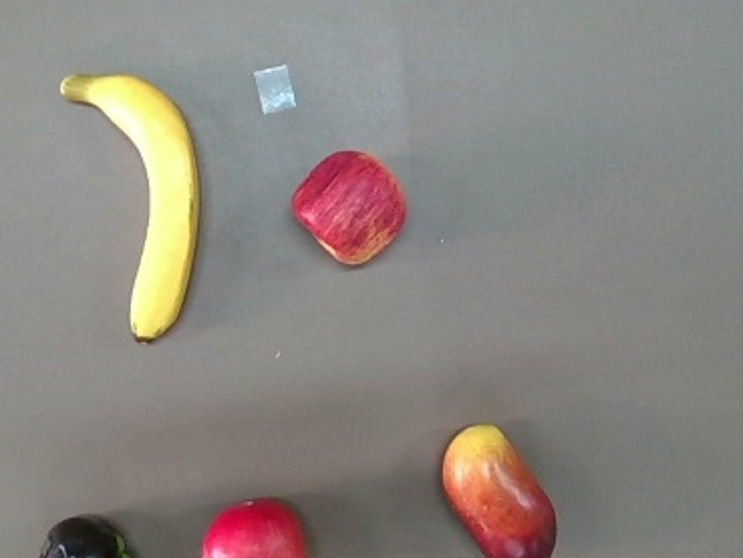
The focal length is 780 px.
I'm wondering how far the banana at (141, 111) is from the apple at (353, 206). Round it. 16 centimetres.
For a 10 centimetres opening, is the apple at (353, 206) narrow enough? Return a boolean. True
